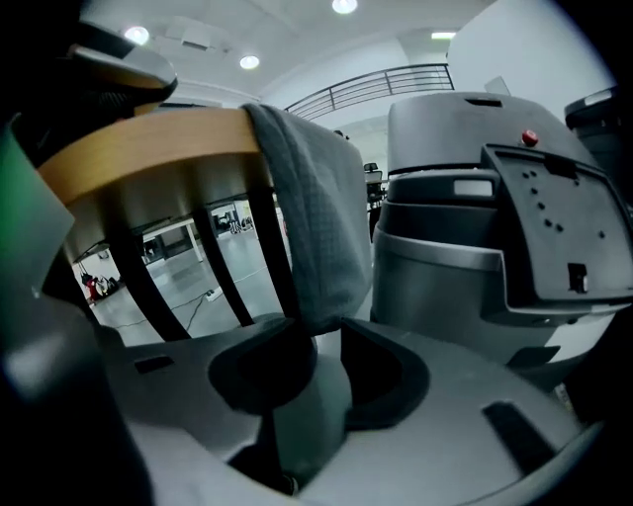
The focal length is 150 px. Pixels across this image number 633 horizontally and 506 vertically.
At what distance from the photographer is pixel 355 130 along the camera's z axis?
138.64 inches

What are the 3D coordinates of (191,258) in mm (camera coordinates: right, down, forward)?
(-2675, 237, 2560)

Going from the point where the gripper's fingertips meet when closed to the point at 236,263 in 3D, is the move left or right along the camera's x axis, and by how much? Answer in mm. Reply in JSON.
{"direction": "left", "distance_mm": 1125}

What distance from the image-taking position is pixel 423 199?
134 millimetres

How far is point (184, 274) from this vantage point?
69.71 inches

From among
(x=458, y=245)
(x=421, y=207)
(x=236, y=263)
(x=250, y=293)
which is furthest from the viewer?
(x=236, y=263)

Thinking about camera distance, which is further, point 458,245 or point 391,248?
point 391,248

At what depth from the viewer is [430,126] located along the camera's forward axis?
0.645ft

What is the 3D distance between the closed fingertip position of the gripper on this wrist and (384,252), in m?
0.13

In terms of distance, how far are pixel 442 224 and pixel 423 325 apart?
13.0cm

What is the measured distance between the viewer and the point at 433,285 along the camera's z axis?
0.14 m

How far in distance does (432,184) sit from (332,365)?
0.66 meters

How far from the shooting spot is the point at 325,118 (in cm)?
324.8

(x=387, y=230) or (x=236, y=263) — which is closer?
(x=387, y=230)

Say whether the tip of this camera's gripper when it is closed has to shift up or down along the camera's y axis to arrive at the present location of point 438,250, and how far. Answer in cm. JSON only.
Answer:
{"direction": "up", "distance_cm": 5.0}

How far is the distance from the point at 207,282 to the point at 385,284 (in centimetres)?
189.4

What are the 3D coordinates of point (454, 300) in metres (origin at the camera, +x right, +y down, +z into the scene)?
(0.145, 0.058, 0.122)

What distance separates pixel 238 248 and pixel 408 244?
9.612 ft

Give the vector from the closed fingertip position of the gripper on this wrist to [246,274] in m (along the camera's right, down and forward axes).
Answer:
(-0.791, 0.246, 1.429)

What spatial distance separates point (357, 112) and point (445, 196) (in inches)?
169.31

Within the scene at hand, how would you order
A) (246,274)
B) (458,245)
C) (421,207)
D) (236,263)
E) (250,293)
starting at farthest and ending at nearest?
(236,263)
(246,274)
(250,293)
(421,207)
(458,245)

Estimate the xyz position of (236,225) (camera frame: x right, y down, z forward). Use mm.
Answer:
(-2613, -679, 4364)

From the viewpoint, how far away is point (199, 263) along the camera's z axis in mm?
2150

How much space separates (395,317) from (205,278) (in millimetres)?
2074

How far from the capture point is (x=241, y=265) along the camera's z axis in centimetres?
180.0

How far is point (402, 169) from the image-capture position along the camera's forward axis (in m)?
0.20
